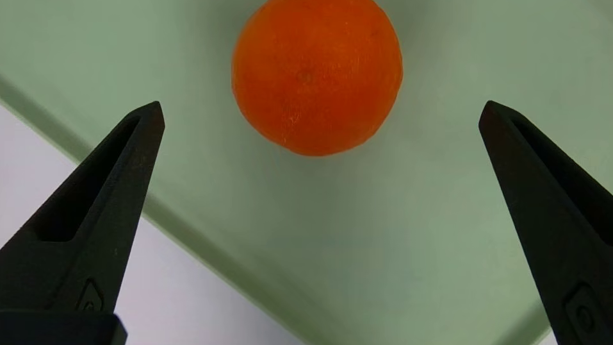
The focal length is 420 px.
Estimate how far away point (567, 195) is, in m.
0.086
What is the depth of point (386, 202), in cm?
23.0
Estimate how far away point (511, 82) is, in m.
0.218
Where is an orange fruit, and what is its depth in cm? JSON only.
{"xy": [317, 67], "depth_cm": 15.3}
